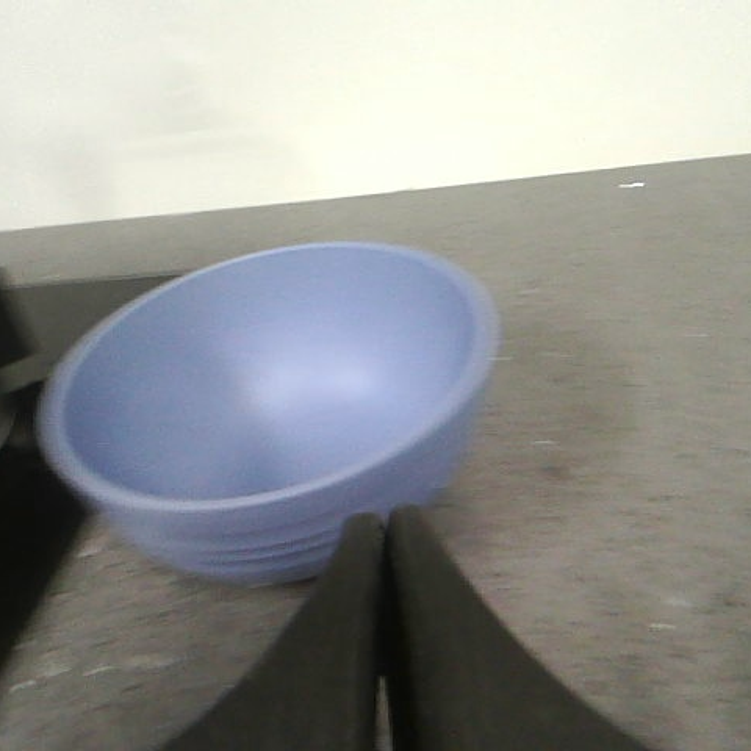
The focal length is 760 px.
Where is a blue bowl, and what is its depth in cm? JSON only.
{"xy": [282, 391], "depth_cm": 31.7}
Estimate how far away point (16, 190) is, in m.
0.579
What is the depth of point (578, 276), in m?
0.412
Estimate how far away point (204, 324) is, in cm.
31.4
